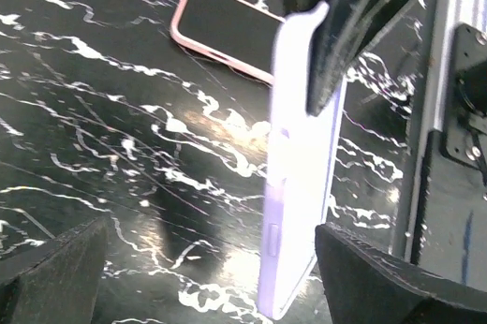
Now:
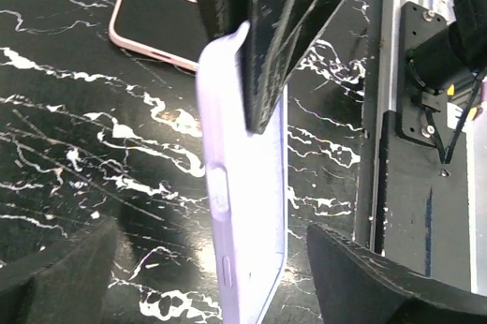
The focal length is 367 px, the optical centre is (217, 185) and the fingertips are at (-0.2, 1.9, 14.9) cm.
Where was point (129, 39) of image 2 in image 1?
[190, 38]
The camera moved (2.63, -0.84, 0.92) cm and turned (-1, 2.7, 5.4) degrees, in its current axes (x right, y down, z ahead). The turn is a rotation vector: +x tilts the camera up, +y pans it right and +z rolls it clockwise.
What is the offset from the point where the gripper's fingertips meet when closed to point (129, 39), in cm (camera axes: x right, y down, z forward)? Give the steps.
In image 1: (190, 38)
Lens distortion: small
Without the rotation = (190, 38) rotated by (1, -2.7, -5.4) degrees = (158, 34)
Disparity in x = 158 - 129 = 29 px
Pixels from centre = 158 - 217 = -59 px
Depth = (focal length * move right - pixels from centre * move ahead) / disparity = (367 * 2.63 - (-59) * 0.92) / 29 = (965.21 - (-54.28)) / 29 = 1019.49 / 29 = 35.2 cm
Right of the camera = (x - centre x) * depth / focal length = (129 - 217) * 35.2 / 367 = -8.4 cm
Down from the camera = (y - centre y) * depth / focal length = (39 - 185) * 35.2 / 367 = -14.0 cm
Offset = (right, down, depth) - fingertips = (-8.4, -14.0, 35.2) - (-0.2, 1.9, 14.9) = (-8.2, -15.9, 20.3) cm
Would the fingertips close on that exact spot? no
